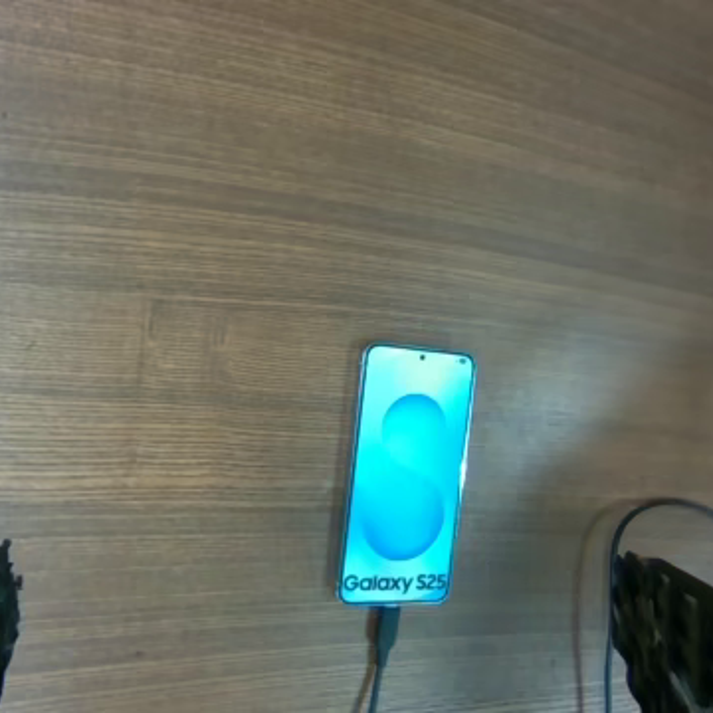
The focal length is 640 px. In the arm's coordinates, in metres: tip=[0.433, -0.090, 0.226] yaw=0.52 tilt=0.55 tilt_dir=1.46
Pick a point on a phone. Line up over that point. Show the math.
Phone: at (416, 377)
Going straight down, the gripper lands at: (161, 415)
Error right in the image: about 0.139 m
Error up in the image: about 0.018 m
Image right, in the arm's axes = (cos(yaw), sin(yaw)) = (cos(0.52), sin(0.52)) = (0.868, 0.497)
Image up, in the arm's axes = (-sin(yaw), cos(yaw)) = (-0.497, 0.868)
Move = error right * image right + error up * image up = 0.139 * (0.868, 0.497) + 0.018 * (-0.497, 0.868) = (0.112, 0.085) m
Goal = tip + move = (0.433, -0.090) + (0.112, 0.085) = (0.545, -0.005) m
Distance to move = sqrt(0.112^2 + 0.085^2) = 0.141 m
Already lined up (within 0.02 m)? 0.141 >= 0.02, so no
